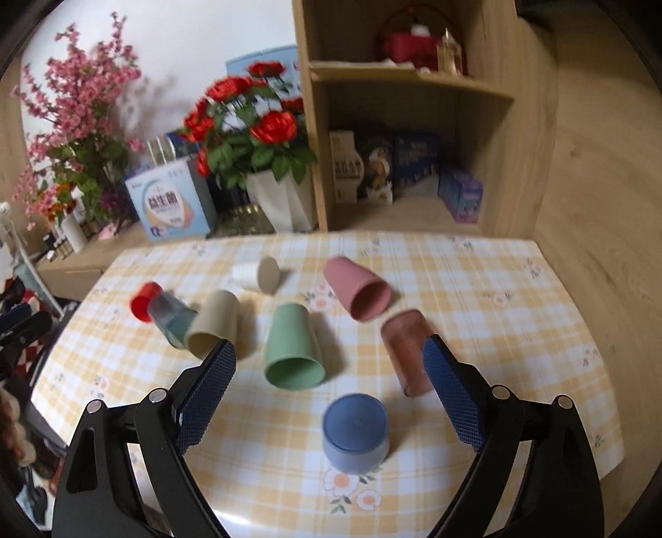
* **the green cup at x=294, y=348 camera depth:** 27.6 cm
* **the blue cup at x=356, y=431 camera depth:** 17.0 cm
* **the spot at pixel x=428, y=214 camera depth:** 66.8 cm
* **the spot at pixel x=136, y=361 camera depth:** 34.0 cm
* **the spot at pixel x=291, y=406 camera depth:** 28.7 cm
